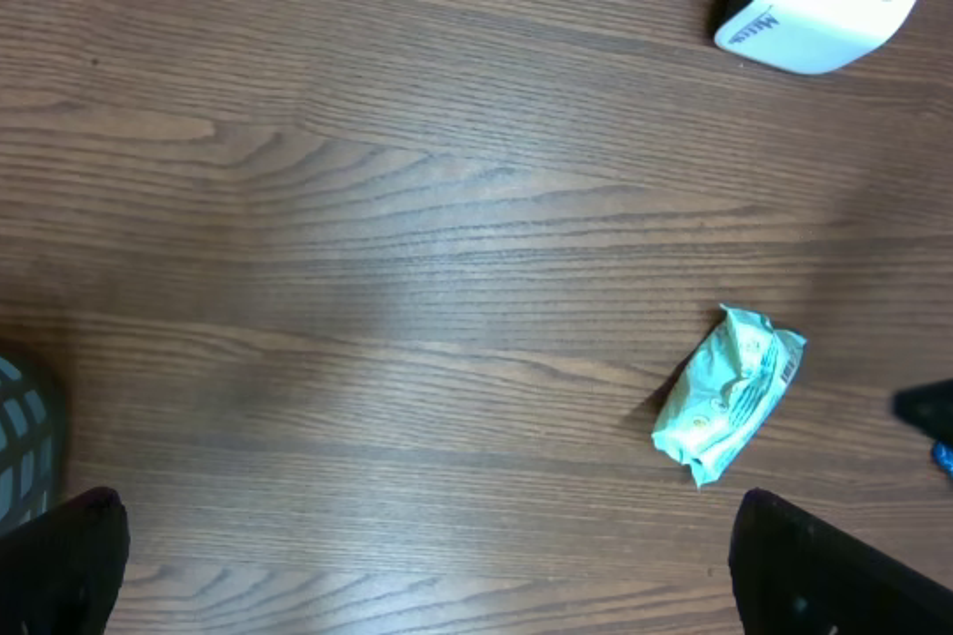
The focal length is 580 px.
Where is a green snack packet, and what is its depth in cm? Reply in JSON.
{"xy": [738, 376], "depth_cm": 38.3}
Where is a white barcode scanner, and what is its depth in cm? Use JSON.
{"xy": [803, 36], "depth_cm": 34.1}
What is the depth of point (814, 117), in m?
0.39
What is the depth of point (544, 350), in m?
0.39
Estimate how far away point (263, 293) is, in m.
0.36
